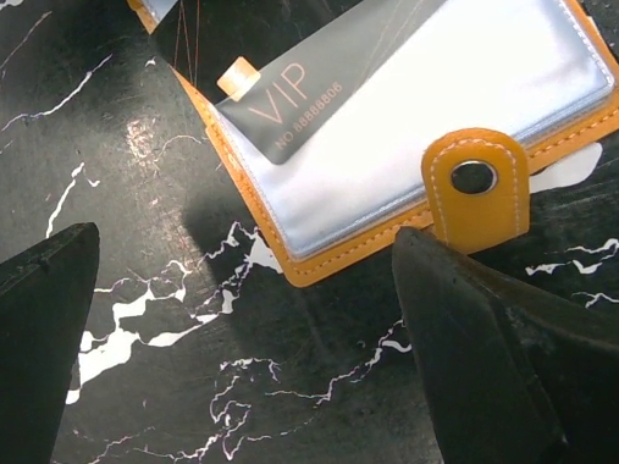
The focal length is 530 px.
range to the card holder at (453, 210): 0.124m
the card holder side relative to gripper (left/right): Right
